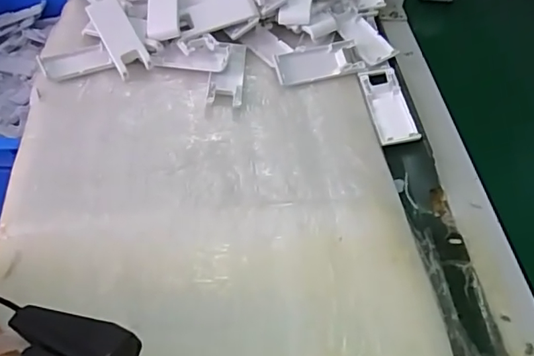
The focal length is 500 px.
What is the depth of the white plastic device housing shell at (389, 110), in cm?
54.2
